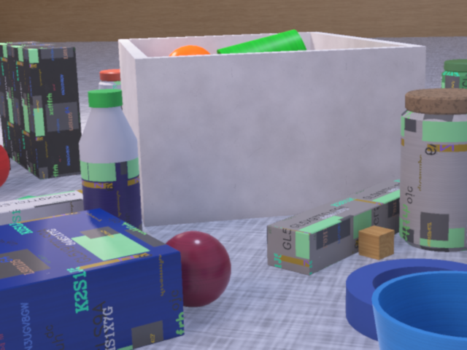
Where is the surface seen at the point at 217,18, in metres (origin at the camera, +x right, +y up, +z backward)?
(-0.085, 0.847, -4.246)

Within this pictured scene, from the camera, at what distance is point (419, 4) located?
3928 millimetres

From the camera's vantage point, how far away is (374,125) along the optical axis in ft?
2.69

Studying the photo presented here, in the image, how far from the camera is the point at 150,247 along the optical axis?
53.4 cm

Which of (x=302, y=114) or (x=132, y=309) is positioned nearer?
(x=132, y=309)

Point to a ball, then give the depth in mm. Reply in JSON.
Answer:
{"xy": [201, 267], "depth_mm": 559}

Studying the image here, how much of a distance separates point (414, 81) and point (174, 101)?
25.2cm

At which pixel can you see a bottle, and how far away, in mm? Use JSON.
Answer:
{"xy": [110, 159], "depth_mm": 680}

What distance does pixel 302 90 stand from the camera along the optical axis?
2.620 feet

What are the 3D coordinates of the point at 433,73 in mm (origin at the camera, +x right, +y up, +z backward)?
(562, 286, -2203)

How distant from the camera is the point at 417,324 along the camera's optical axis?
0.41 metres

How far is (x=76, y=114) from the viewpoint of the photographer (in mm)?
1033

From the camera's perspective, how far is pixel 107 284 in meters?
0.50

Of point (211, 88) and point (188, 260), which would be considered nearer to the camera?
point (188, 260)

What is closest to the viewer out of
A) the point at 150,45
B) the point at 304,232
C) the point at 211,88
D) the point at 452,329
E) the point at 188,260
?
the point at 452,329

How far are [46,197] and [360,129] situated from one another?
32.6cm

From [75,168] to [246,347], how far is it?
1.918 ft

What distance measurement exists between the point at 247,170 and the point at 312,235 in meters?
0.18

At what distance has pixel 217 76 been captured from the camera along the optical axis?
78.0 cm
